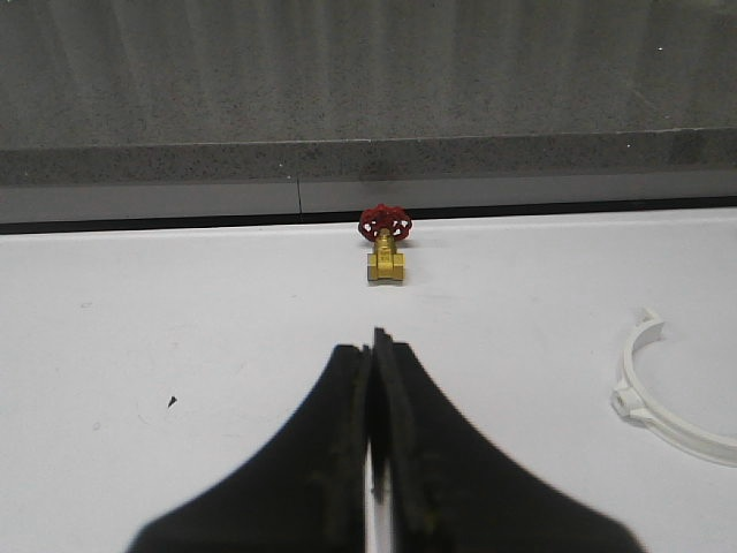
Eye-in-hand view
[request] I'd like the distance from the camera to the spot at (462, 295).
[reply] about 50.4 centimeters
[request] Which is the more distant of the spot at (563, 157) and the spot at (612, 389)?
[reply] the spot at (563, 157)
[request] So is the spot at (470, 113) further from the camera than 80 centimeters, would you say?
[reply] no
